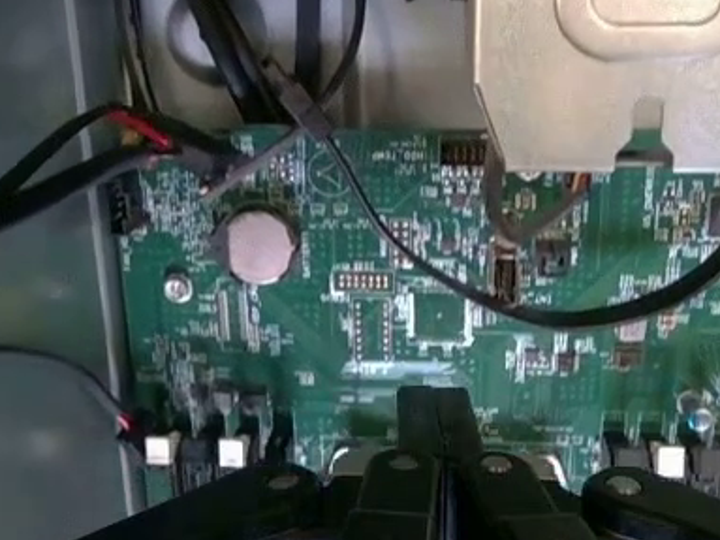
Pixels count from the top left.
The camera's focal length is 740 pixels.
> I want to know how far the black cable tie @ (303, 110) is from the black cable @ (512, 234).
Close to 7.2 cm.
